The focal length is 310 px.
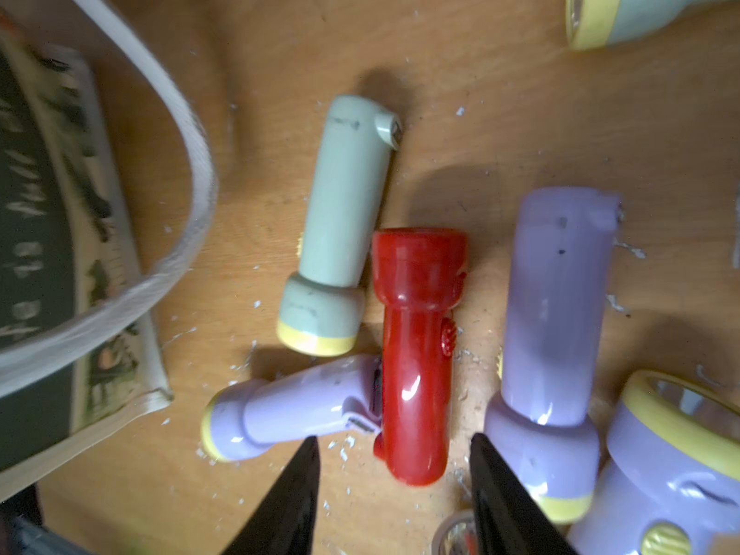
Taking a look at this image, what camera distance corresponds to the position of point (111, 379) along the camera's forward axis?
238 millimetres

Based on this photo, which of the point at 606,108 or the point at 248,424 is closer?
the point at 606,108

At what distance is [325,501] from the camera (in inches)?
8.70

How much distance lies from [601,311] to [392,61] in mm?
150

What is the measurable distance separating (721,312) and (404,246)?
130 millimetres

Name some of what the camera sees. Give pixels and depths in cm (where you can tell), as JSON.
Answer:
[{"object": "pale green flashlight", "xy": [342, 216], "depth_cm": 15.1}, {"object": "red flashlight", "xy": [414, 355], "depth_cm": 13.5}, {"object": "short lavender flashlight", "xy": [293, 408], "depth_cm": 17.1}, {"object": "loose handle", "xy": [204, 183]}, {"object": "longer lavender flashlight", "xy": [558, 308], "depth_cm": 11.3}]

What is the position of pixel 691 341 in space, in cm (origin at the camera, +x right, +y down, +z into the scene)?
(13.5, 2.5, 12.4)

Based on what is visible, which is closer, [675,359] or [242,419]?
[675,359]

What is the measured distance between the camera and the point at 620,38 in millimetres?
114

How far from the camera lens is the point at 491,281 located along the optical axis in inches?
6.15

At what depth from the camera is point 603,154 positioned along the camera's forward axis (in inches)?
5.12

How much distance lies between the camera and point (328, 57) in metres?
0.181

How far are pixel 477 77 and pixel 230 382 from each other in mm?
253

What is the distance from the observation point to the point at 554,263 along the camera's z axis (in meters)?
0.112

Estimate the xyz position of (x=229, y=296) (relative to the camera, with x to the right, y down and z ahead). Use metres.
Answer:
(-0.104, 0.013, 0.237)

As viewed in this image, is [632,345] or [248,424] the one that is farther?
[248,424]

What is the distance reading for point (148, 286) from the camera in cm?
16.0

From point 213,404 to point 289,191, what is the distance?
13.4 cm
